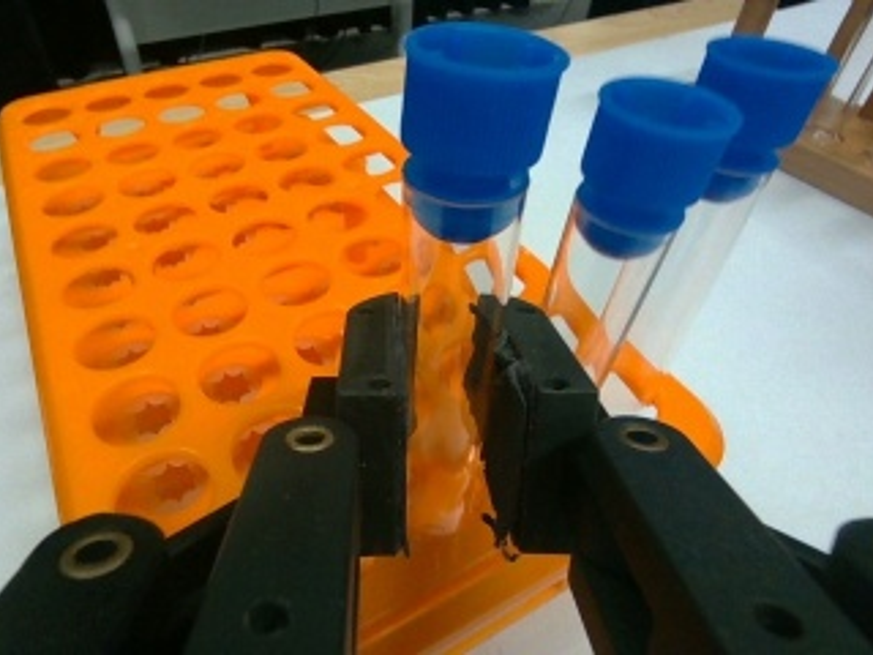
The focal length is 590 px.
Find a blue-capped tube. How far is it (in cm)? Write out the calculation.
Pixel: (664, 129)
Opposite edges: (560, 318), (681, 86)
Span in the image = sqrt((681 - 560)^2 + (318 - 86)^2) = 262 px
True span: about 3.1 cm
Distance from the camera = focal length * true span / span in the image = 590 * 3.1 / 262 = 7.0 cm
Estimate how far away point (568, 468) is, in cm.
7.5
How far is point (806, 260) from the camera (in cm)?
23.8
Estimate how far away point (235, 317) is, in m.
0.146
